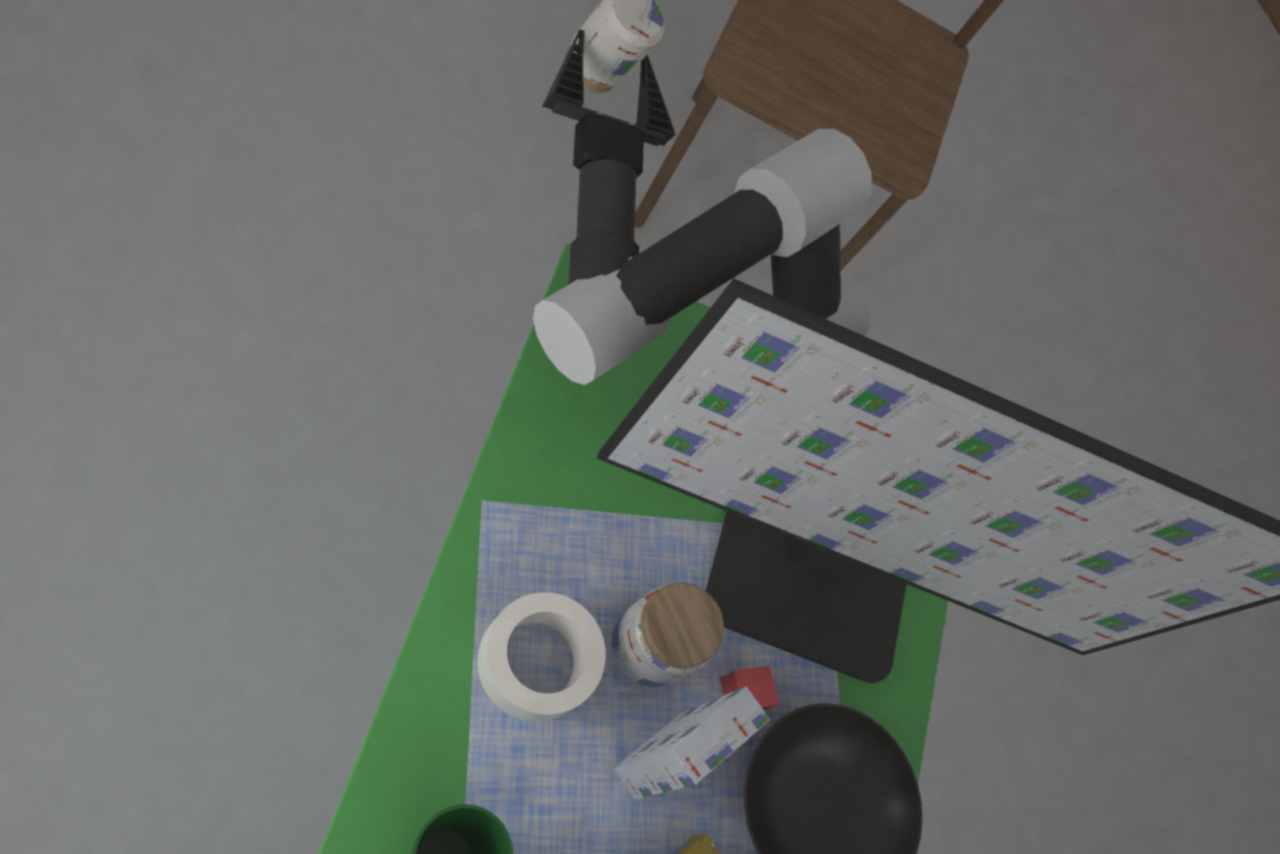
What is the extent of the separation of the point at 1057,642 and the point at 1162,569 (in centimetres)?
22.3

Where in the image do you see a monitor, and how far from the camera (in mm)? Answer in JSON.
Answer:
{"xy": [920, 498], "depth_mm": 938}

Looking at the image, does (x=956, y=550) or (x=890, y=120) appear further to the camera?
(x=890, y=120)

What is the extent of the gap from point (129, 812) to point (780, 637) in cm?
104.4

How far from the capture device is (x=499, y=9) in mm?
2344

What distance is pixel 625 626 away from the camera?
1.042 metres

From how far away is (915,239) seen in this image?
2.467 m

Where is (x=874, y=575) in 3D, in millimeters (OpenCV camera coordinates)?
(257, 163, 1195)

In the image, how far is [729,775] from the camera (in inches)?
42.15

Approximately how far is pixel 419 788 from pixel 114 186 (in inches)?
55.50

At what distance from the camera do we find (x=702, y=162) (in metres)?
2.359

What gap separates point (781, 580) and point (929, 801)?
102.6 cm

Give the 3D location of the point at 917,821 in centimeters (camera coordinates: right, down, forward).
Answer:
(27.1, 38.5, 106.3)

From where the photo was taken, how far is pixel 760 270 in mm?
2298

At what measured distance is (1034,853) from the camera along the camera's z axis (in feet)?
6.529

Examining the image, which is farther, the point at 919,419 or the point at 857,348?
the point at 919,419

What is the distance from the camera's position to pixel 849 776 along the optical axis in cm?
110.3

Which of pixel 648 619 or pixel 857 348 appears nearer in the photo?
pixel 857 348
